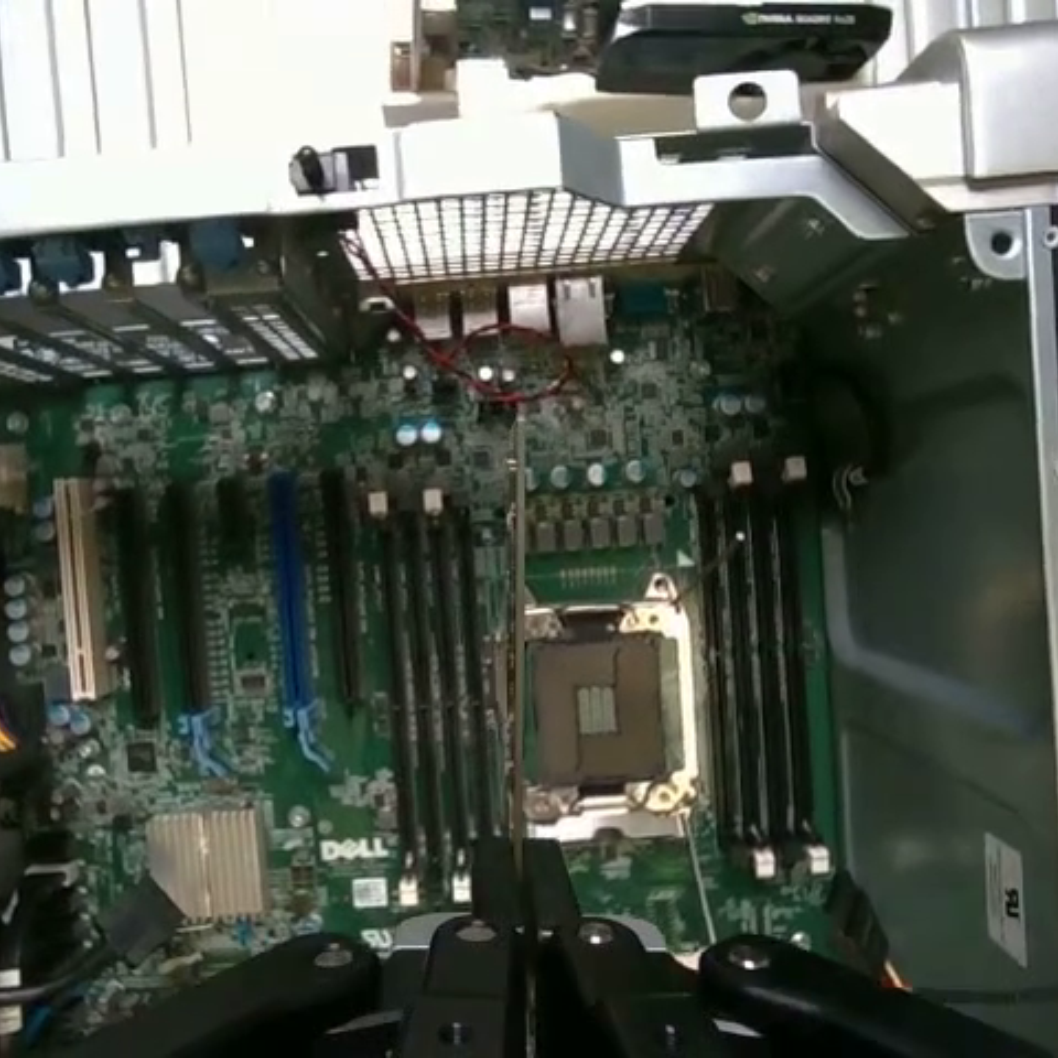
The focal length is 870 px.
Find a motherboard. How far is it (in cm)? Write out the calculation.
Position in the image: (300, 748)
Opposite edges: (35, 689), (821, 602)
Span in pixels = sqrt((821 - 35)^2 + (689 - 602)^2) = 791 px
Real span: about 31.6 cm
Distance from the camera = focal length * real span / span in pixels = 870 * 31.6 / 791 = 34.8 cm
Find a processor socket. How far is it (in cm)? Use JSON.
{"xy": [602, 715], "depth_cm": 34.3}
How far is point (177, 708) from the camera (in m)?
0.35
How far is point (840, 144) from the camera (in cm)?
19.8
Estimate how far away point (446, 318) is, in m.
0.33
